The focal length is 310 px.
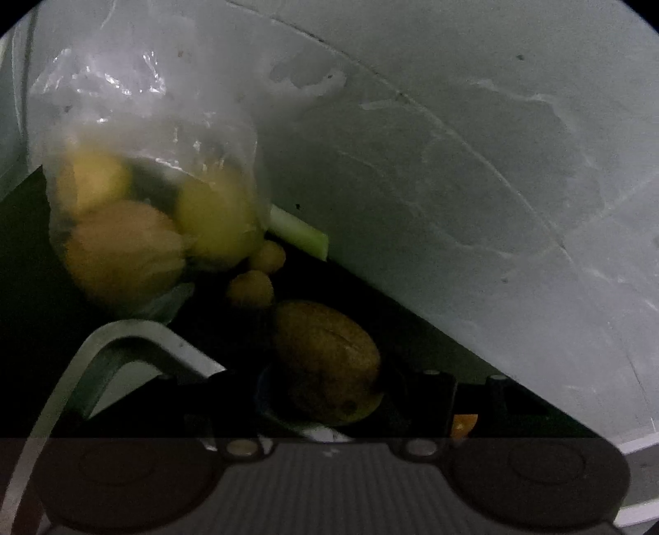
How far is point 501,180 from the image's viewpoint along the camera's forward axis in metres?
0.160

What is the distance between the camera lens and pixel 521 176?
0.501ft

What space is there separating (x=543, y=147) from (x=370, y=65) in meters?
0.108

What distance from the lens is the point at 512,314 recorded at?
0.244 m

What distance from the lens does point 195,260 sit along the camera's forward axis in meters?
0.131

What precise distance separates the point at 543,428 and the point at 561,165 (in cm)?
15.9

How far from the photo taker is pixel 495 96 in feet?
0.403

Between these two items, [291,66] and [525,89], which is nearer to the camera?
[525,89]

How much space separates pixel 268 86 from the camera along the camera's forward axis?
151 millimetres

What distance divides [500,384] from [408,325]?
0.456 feet

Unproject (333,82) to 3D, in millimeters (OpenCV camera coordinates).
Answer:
(3, -118, 144)

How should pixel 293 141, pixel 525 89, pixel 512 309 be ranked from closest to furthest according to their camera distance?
pixel 525 89
pixel 293 141
pixel 512 309

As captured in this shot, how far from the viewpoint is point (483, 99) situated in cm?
12.7

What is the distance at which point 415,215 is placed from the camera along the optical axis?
0.202 meters

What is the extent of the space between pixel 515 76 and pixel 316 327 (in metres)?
0.165

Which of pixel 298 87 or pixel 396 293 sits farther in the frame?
pixel 396 293

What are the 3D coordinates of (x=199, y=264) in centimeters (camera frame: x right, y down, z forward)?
(-5.9, -1.3, 13.4)

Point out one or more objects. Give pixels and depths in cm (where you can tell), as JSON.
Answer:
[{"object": "yellow-brown speckled fruit", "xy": [325, 362], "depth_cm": 13.0}, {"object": "bent metal bar", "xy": [124, 342], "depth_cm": 12.1}, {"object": "clear plastic bag", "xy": [144, 231]}, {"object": "pale green stalk", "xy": [297, 233], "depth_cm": 17.5}]
